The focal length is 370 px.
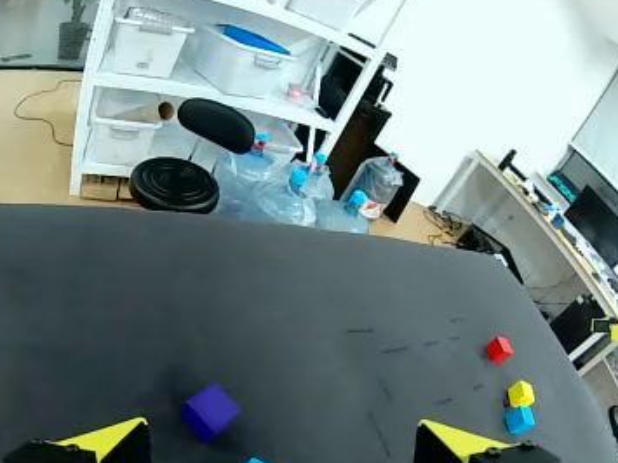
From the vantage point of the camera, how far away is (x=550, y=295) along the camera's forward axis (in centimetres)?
262.8

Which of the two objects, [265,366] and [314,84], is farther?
[314,84]

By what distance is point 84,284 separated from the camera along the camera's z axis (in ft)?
0.959

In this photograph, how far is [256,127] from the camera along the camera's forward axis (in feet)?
5.872

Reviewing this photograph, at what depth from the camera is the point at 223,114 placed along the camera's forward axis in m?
1.184

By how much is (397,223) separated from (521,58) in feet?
5.476

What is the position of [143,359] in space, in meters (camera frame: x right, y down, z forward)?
(-0.137, 0.103, 0.267)

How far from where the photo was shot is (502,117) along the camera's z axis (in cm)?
253.5

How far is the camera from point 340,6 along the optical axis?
4.257 feet

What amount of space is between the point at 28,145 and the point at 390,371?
1987mm

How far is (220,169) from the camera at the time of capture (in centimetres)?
141.3

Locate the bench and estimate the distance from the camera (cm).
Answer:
(58, 317), 25.4 cm

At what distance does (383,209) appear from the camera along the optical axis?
2.448 meters

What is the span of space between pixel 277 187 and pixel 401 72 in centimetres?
138.5

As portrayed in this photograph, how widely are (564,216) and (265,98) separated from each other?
233.5 cm

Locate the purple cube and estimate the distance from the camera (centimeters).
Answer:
[209, 413], 23.2 centimeters

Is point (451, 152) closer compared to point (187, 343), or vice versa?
point (187, 343)

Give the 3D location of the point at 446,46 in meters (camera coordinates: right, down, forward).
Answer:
(0.913, -1.258, 2.097)

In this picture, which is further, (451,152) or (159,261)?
(451,152)
